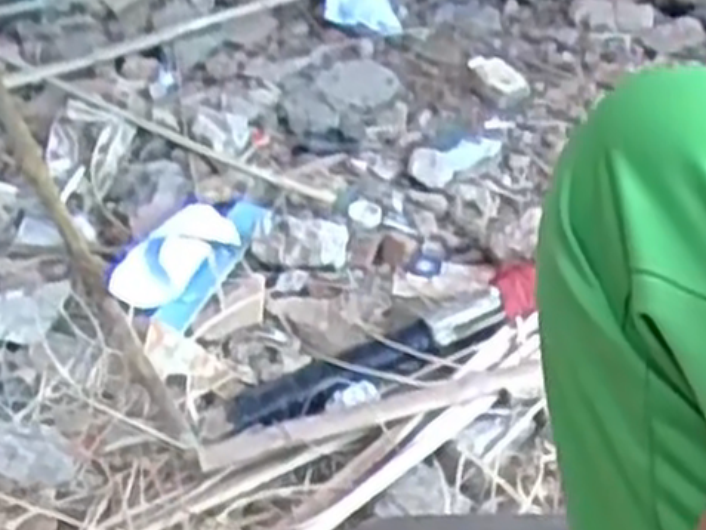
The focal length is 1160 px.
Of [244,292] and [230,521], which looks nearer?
[230,521]

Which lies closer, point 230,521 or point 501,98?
point 230,521

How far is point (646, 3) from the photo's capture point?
4.686ft

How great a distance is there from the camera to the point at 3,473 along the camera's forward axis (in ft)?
3.026

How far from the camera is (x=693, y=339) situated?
45.4cm

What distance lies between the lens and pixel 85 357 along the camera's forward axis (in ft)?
3.264

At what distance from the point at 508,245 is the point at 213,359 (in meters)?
0.283

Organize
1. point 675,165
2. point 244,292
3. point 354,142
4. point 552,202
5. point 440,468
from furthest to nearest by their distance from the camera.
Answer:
point 354,142
point 244,292
point 440,468
point 552,202
point 675,165

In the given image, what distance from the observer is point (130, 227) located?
1.183 meters

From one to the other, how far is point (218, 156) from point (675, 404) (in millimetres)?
872

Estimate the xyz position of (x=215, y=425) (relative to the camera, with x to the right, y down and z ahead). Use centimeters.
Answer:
(-11.0, 12.9, 93.7)

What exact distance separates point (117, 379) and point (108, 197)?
0.290 metres

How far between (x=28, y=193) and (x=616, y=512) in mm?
871

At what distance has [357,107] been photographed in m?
1.324

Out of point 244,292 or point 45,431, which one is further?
point 244,292

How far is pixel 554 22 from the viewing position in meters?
1.446

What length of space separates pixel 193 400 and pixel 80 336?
0.145m

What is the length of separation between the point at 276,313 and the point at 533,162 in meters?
0.342

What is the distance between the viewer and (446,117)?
130.9cm

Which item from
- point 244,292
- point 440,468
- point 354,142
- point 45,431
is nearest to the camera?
point 440,468

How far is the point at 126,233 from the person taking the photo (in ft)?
3.854

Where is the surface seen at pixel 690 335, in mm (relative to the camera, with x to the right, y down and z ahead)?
(133, 28, 454)

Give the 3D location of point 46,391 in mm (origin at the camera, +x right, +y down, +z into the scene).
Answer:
(-260, 108, 1001)
